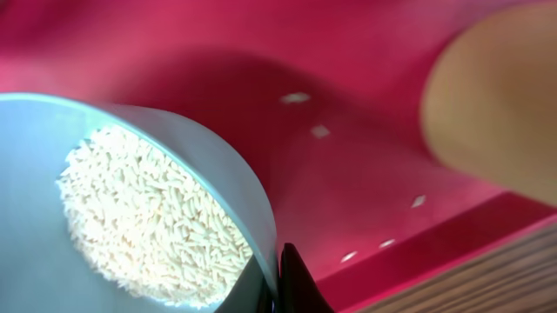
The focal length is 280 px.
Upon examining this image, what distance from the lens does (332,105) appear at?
0.396 feet

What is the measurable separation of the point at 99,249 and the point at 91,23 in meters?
0.091

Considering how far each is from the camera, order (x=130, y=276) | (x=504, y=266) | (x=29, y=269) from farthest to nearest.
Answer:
(x=504, y=266) → (x=130, y=276) → (x=29, y=269)

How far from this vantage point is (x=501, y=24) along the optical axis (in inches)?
3.92

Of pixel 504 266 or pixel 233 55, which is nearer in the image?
pixel 233 55

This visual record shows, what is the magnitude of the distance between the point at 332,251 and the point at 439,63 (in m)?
0.100

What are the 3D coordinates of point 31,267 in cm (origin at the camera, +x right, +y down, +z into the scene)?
(-9.0, 4.0, 10.2)

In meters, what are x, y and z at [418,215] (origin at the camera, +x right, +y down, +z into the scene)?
(0.069, 0.029, 0.140)

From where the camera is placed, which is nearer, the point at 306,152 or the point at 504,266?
the point at 306,152

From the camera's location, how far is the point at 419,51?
115 mm

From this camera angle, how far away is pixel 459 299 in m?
0.165

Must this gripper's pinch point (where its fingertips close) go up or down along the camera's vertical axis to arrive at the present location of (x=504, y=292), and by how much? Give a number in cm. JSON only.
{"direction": "down", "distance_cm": 4.6}

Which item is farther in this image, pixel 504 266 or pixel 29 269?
pixel 504 266

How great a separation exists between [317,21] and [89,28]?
0.088 m

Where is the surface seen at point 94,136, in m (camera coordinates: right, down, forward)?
(-0.072, -0.008, 0.109)

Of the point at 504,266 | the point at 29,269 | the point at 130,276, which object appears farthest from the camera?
the point at 504,266

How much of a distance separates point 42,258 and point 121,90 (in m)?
0.070

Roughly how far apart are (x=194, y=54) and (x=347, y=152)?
0.077 m

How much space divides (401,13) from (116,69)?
11.6 cm

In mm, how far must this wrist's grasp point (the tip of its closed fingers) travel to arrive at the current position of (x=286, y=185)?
42

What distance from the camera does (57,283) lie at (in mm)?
108

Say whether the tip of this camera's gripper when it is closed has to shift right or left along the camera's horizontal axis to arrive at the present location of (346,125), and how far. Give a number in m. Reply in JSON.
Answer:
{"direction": "right", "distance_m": 0.031}

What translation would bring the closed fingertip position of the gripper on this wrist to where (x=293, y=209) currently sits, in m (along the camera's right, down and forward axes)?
(0.008, -0.009, 0.040)

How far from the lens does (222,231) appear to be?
0.119 metres

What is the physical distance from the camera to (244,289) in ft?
0.206

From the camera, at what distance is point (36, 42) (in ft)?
0.353

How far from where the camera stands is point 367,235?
0.465 feet
